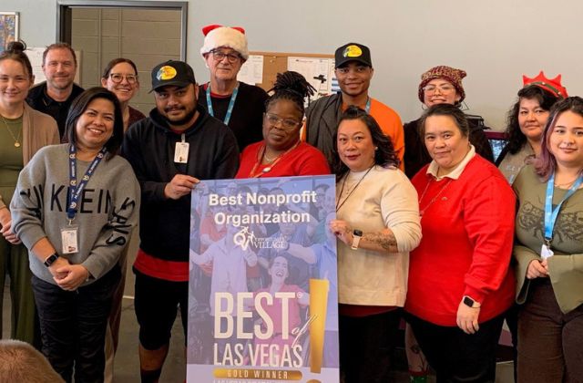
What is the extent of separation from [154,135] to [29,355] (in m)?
1.62

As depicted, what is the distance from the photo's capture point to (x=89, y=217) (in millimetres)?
2355

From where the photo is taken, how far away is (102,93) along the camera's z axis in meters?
2.45

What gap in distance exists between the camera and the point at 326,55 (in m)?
4.79

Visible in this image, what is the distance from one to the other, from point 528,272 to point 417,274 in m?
0.41

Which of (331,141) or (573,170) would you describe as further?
(331,141)

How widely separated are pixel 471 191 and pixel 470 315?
1.53 ft

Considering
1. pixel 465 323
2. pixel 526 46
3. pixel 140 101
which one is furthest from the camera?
pixel 140 101

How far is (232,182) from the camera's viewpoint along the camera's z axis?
231cm

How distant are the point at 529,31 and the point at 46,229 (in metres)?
3.83

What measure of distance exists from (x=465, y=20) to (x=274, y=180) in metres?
3.03

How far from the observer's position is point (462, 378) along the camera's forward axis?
226cm

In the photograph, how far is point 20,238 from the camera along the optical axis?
2.36 meters

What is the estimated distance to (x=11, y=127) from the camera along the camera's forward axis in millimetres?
2738

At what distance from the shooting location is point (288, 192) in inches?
88.1

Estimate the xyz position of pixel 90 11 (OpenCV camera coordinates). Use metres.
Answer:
(-2.43, -2.18, 6.98)

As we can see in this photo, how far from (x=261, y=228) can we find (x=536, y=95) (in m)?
1.49

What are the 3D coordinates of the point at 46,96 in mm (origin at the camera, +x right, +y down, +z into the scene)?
(-1353, -527, 3189)

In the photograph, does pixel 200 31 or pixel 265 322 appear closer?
pixel 265 322

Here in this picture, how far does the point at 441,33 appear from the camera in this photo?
462cm

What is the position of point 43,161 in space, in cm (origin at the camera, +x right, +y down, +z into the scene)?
(-102, -12, 237)

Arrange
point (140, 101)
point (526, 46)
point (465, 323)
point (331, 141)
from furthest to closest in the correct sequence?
point (140, 101)
point (526, 46)
point (331, 141)
point (465, 323)

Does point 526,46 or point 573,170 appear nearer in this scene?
point 573,170
